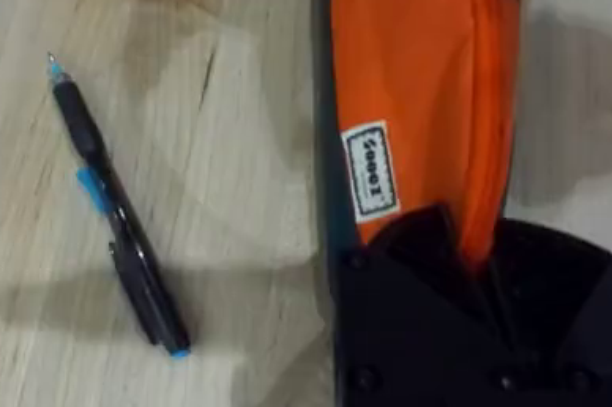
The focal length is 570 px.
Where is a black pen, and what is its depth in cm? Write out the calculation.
Location: (134, 259)
Endpoints: (50, 54), (174, 356)
Span in pixels = √((174 − 50)² + (356 − 54)²) = 326 px
Real span ≈ 14.7 cm
Distance from the camera = focal length × real span / span in pixels = 570 × 14.7 / 326 = 25.7 cm
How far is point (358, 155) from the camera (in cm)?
21.8
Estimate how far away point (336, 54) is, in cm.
23.4
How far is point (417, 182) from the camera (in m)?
0.199
